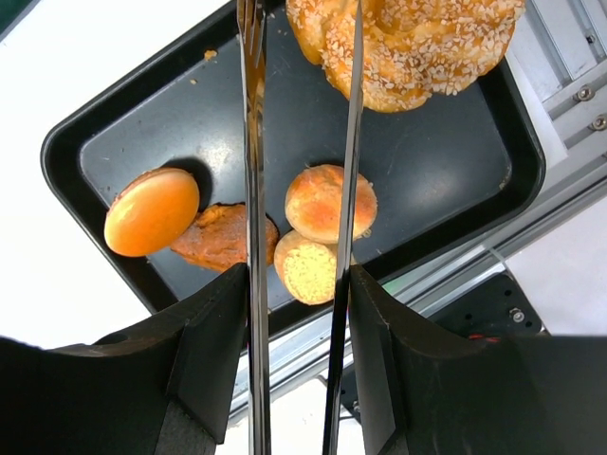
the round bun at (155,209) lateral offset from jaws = Left: 11.0 cm
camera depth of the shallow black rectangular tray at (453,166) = 30.2 cm
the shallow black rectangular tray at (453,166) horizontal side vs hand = Right
